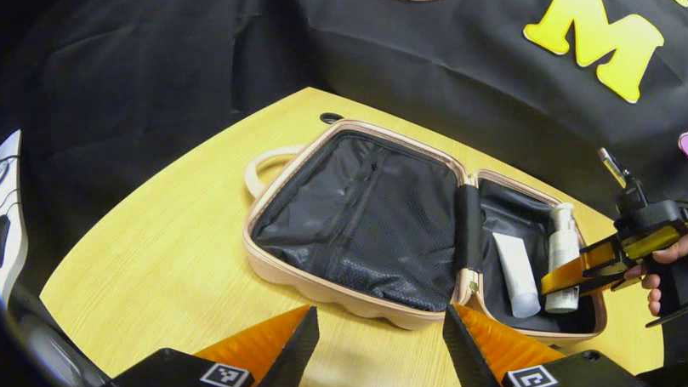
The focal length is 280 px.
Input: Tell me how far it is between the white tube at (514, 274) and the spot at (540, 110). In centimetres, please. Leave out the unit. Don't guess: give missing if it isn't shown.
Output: 43.3
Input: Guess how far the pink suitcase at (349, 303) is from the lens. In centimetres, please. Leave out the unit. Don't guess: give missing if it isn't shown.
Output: 21.3
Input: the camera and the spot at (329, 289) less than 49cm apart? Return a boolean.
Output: true
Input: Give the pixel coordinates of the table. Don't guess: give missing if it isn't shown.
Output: (170, 246)
